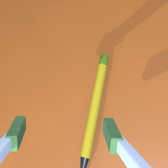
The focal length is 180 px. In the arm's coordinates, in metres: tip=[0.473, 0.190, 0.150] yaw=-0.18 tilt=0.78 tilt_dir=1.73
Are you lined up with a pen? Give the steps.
Pen: at (93, 111)
Going straight down, the gripper lands at: (79, 130)
Offset right in the image: about 0.019 m
Offset up in the image: about 0.017 m
Image right, in the arm's axes = (cos(yaw), sin(yaw)) = (cos(-0.18), sin(-0.18)) = (0.984, -0.179)
Image up, in the arm's axes = (-sin(yaw), cos(yaw)) = (0.179, 0.984)
Move = offset right * image right + offset up * image up = 0.019 * (0.984, -0.179) + 0.017 * (0.179, 0.984) = (0.022, 0.013) m
New position = tip + move = (0.473, 0.190) + (0.022, 0.013) = (0.495, 0.203) m
Length of the move = sqrt(0.022^2 + 0.013^2) = 0.026 m
Lined up (within 0.02 m)? 0.026 >= 0.02, so no
